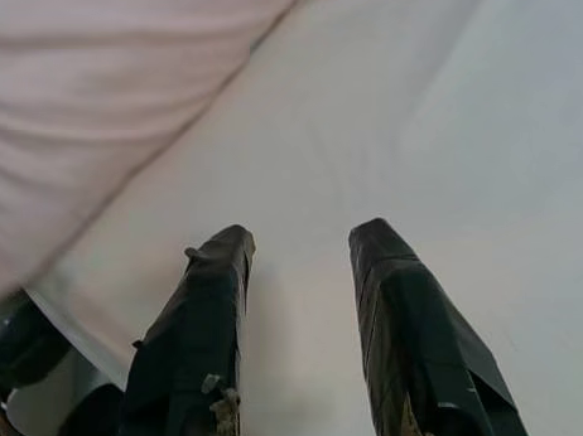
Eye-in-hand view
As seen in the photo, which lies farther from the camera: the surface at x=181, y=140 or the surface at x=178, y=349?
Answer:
surface at x=181, y=140
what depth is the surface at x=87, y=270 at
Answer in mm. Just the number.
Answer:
303
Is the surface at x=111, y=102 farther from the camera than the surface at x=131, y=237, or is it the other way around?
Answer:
surface at x=131, y=237
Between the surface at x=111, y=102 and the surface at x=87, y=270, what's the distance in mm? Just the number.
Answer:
104
